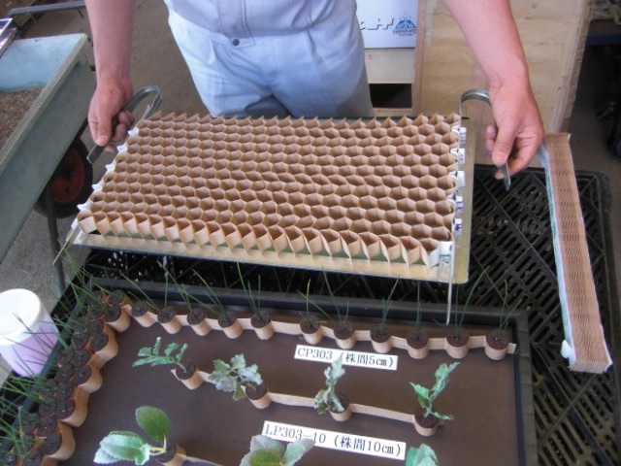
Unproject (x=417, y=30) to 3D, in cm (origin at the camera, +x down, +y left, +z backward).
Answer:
(-67, -35, -172)

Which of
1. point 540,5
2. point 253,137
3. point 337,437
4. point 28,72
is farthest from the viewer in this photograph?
point 28,72

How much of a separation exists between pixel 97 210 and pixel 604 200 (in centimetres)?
91

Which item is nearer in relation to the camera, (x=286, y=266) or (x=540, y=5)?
(x=286, y=266)

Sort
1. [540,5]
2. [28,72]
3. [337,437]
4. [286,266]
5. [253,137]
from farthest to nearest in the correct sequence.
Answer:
[28,72] > [540,5] > [253,137] > [286,266] > [337,437]

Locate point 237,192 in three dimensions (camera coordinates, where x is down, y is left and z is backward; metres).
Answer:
(-0.07, 0.13, -0.92)

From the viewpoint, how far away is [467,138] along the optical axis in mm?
966

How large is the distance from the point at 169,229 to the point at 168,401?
282 millimetres

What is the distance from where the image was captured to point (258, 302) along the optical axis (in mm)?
861

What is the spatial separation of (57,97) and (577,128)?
1959 mm

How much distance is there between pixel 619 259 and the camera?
174 cm

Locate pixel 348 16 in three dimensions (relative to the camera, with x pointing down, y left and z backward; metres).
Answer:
(-0.47, -0.08, -1.14)

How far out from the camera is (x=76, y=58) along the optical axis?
5.33ft

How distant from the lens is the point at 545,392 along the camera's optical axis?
2.40ft

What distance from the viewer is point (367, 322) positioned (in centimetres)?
83

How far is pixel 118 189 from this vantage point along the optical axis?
987mm

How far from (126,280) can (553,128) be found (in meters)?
1.54

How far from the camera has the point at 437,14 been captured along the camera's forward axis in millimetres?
1658

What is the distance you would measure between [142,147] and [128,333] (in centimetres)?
38

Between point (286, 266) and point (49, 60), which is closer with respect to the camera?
point (286, 266)

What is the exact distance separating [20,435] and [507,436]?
69cm

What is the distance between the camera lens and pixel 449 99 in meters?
1.85

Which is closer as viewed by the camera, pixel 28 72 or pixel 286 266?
pixel 286 266
